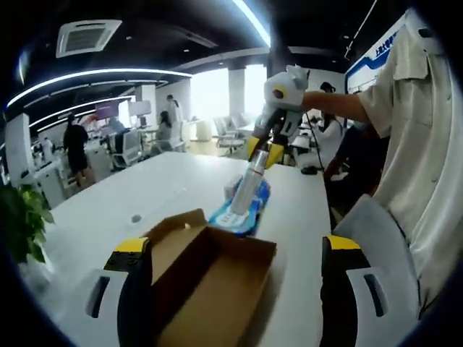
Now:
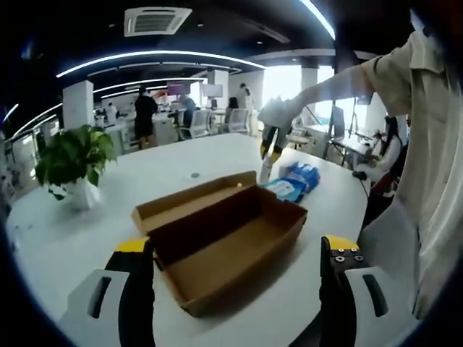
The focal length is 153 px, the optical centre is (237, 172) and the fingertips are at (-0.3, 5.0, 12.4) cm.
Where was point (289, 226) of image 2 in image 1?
[264, 270]
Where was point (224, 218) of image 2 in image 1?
[186, 274]
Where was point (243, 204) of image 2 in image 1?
[199, 250]
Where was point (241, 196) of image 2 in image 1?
[195, 243]
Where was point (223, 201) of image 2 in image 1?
[177, 260]
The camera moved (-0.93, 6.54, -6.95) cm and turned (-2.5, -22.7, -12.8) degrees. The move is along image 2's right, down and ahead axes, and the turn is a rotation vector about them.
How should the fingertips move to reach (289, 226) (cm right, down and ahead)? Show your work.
In image 1: (264, 270)
Lens distortion: too large to triangulate
Depth ≈ 33.5 cm
Right of the camera ≈ 12.6 cm
Down from the camera ≈ 13.1 cm
From the fingertips = (right, down, depth) − fingertips = (12.6, 13.1, 33.5) − (-0.3, 5.0, 12.4) = (12.9, 8.1, 21.1) cm
If I closed now, would that point be between the fingertips? no
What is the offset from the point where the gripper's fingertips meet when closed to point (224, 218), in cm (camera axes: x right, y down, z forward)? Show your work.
In image 1: (186, 274)
Lens distortion: too large to triangulate
Depth ≈ 34.4 cm
Right of the camera ≈ -3.0 cm
Down from the camera ≈ 10.8 cm
From the fingertips = (right, down, depth) − fingertips = (-3.0, 10.8, 34.4) − (-0.3, 5.0, 12.4) = (-2.7, 5.8, 22.0) cm
If I closed now, would that point be between the fingertips? no
